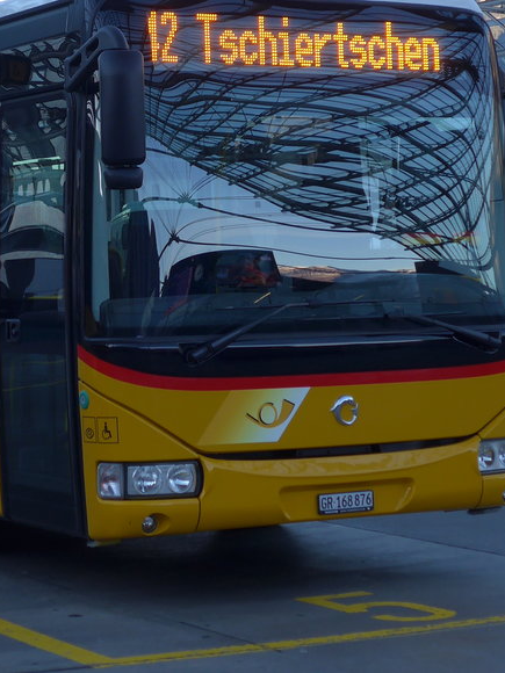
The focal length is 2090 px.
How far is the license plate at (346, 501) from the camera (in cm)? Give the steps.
Edge pixels: (317, 505), (374, 500)
Actual span ≈ 27.2 cm
Apparent span = √((374 - 317)² + (505 - 500)²) = 57 px
Depth = focal length × actual span / apparent span = 2090 × 27.2 / 57 = 997.3 cm
